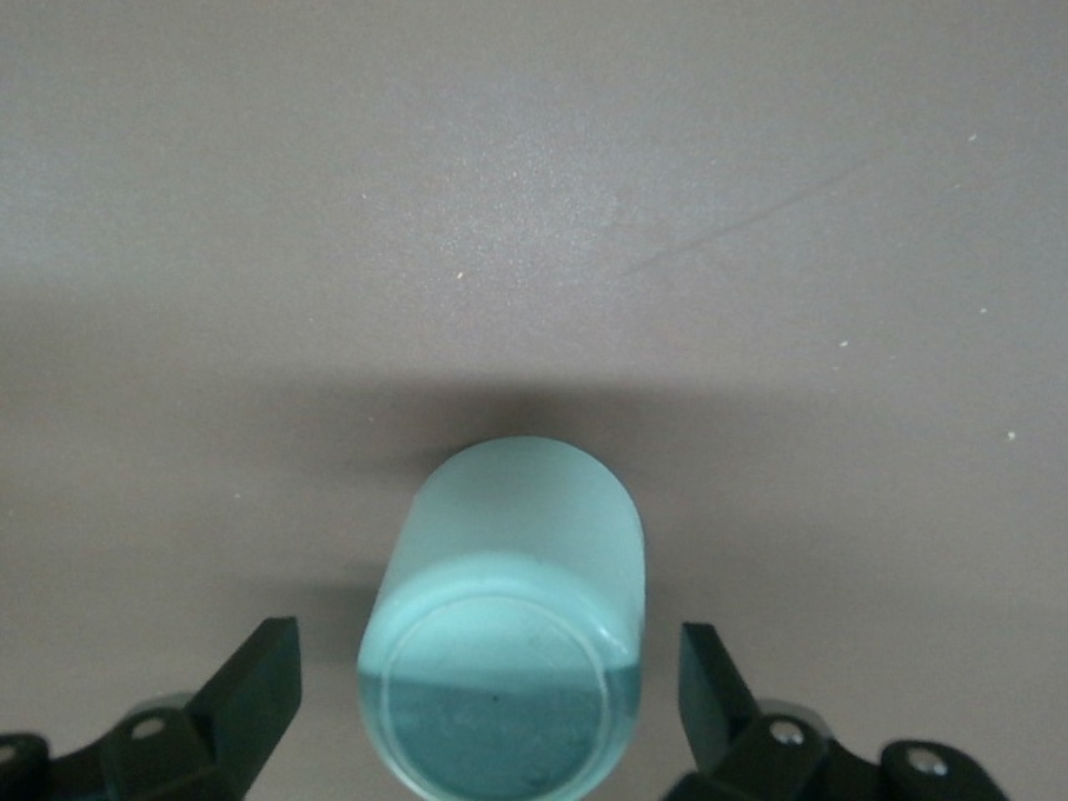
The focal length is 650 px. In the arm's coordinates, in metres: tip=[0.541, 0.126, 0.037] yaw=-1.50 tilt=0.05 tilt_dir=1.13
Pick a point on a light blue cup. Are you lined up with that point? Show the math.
Light blue cup: at (503, 646)
Spot straight below the gripper: (495, 638)
Error right in the image ~ 0.005 m
Error up in the image ~ 0.019 m
Image right, in the arm's axes = (cos(yaw), sin(yaw)) = (cos(-1.50), sin(-1.50)) = (0.071, -0.997)
Image up, in the arm's axes = (-sin(yaw), cos(yaw)) = (0.997, 0.071)
Move = error right * image right + error up * image up = 0.005 * (0.071, -0.997) + 0.019 * (0.997, 0.071) = (0.019, -0.004) m
Target = tip + move = (0.541, 0.126) + (0.019, -0.004) = (0.560, 0.122) m
Distance to move = sqrt(0.019**2 + (-0.004)**2) = 0.019 m
Lined up (within 0.02 m)? 0.019 < 0.02, so yes
